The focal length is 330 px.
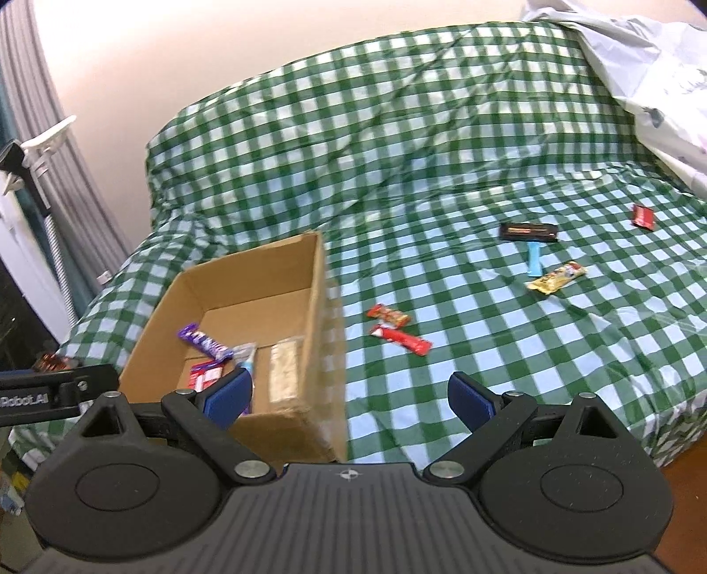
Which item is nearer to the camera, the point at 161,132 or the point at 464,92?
the point at 464,92

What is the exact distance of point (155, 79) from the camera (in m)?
0.71

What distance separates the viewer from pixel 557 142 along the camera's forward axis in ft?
2.12

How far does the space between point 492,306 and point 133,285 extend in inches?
24.71

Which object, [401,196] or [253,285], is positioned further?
[401,196]

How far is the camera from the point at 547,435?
78mm

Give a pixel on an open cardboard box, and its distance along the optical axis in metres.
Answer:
(316,283), 0.408 metres

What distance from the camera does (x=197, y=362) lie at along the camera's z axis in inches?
19.73

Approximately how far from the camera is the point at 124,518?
0.04 m

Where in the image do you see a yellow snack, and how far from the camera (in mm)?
(557, 277), 426 mm

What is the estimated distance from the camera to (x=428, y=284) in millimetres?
543

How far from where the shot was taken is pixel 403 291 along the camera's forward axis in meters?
0.55

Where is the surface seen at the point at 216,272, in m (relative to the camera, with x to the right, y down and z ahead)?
(-0.242, -0.042, 0.567)

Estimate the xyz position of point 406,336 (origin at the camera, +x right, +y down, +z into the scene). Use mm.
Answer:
(80, 57, 461)

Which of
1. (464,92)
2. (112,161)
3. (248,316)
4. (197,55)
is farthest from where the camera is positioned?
(112,161)

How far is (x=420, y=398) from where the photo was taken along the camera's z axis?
0.38 meters

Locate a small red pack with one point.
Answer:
[642, 217]

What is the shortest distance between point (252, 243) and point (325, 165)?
0.882 feet

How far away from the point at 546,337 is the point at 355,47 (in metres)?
0.72

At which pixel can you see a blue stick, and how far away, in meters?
(534,259), 0.504 meters

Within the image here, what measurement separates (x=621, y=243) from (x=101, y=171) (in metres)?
1.49

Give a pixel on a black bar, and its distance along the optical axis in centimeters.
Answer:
(528, 231), 54.3 centimeters
